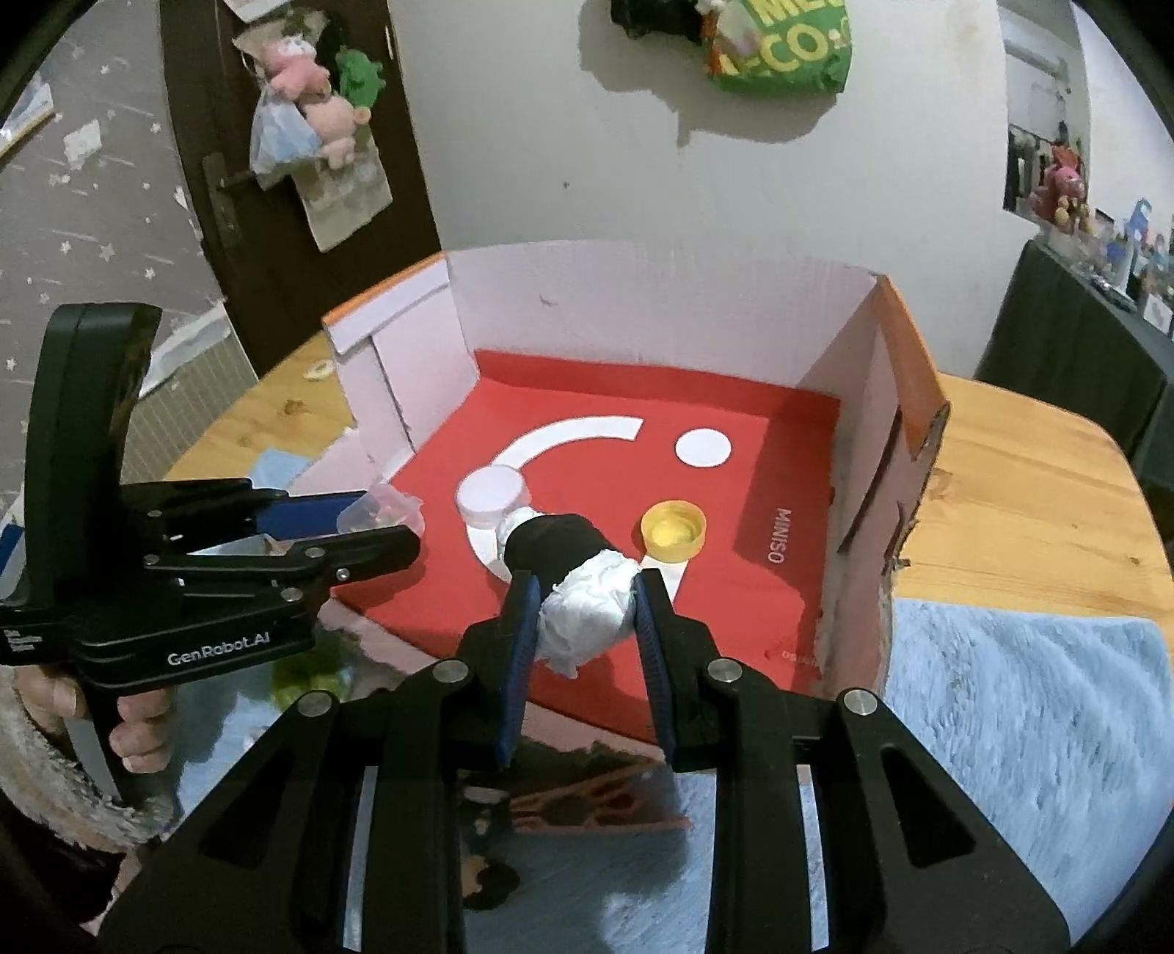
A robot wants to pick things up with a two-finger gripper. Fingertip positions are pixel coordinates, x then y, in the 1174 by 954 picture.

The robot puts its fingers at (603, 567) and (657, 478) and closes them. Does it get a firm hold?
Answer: No

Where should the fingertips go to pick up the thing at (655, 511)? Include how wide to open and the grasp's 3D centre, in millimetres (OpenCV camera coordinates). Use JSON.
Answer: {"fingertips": [[621, 534], [727, 534]], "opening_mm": 52, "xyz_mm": [44, 31, 213]}

